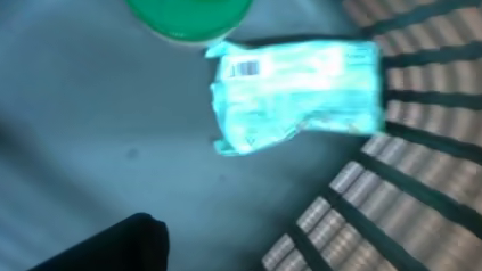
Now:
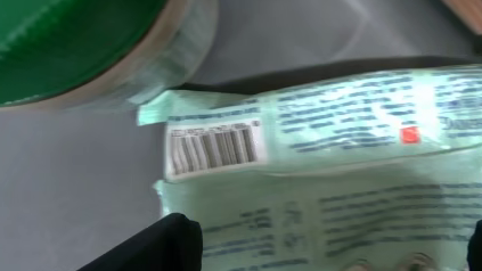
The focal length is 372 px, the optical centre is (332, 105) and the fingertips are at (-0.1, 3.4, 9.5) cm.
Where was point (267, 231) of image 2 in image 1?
[265, 105]
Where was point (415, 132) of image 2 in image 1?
[330, 67]
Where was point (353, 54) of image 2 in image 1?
[304, 30]
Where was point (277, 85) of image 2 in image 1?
[271, 42]
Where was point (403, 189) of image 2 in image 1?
[324, 91]
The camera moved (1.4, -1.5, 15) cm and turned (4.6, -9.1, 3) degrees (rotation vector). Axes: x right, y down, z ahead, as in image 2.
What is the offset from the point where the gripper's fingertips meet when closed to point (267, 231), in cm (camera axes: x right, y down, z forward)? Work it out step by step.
Match in image 1: (265, 105)
Lens distortion: small
Without the rotation = (265, 105) rotated by (-4.6, 9.1, -3) degrees = (326, 137)
Shift in y = 137 - 231 = -94 px
Pixels from centre = 137 - 105 = 32 px
Depth = (focal length * move down - pixels from centre * move ahead) / shift = (372 * (-1.5) - 32 * 15) / (-94) = (-558 - 480) / (-94) = -1038 / (-94) = 11.0 cm
Right of the camera = (x - centre x) * depth / focal length = (267 - 332) * 11.0 / 372 = -1.9 cm
Down from the camera = (y - centre y) * depth / focal length = (231 - 105) * 11.0 / 372 = 3.7 cm
Offset = (right, down, depth) - fingertips = (-1.9, 3.7, 11.0) - (-0.1, 3.4, 9.5) = (-1.8, 0.3, 1.5) cm
Between the fingers? maybe
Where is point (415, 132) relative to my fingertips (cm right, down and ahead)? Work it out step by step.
Match in image 1: (330, 67)
Lens distortion: small
Without the rotation = (330, 67) rotated by (-4.6, 9.1, -3) degrees = (388, 95)
Shift in y = 95 - 132 = -37 px
Pixels from centre = 95 - 105 = -10 px
Depth = (focal length * move down - pixels from centre * move ahead) / shift = (372 * (-1.5) - (-10) * 15) / (-37) = (-558 - (-150)) / (-37) = -408 / (-37) = 11.0 cm
Right of the camera = (x - centre x) * depth / focal length = (415 - 332) * 11.0 / 372 = 2.5 cm
Down from the camera = (y - centre y) * depth / focal length = (132 - 105) * 11.0 / 372 = 0.8 cm
Offset = (right, down, depth) - fingertips = (2.5, 0.8, 11.0) - (-0.1, 3.4, 9.5) = (2.6, -2.6, 1.5) cm
Between the fingers? no
